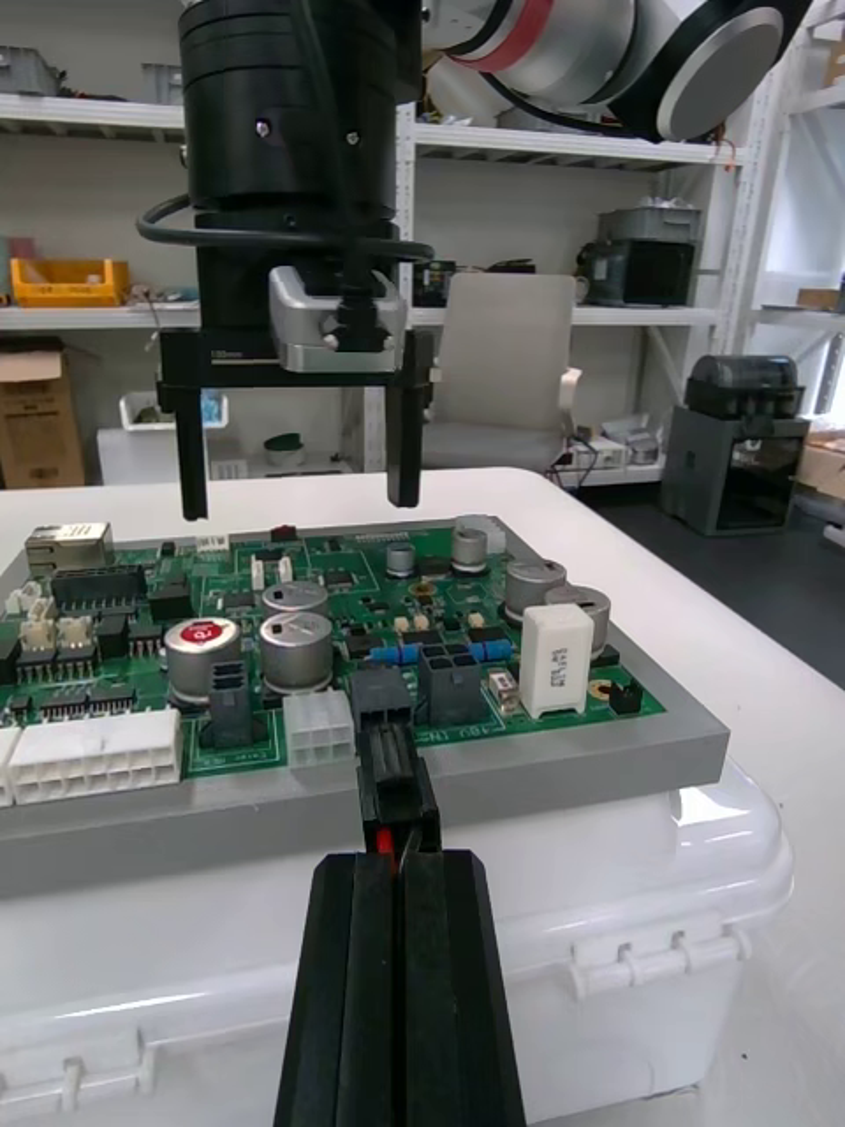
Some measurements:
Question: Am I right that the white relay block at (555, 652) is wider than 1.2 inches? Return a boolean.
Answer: False

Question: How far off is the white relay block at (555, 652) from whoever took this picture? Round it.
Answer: The white relay block at (555, 652) sits about 6 inches away.

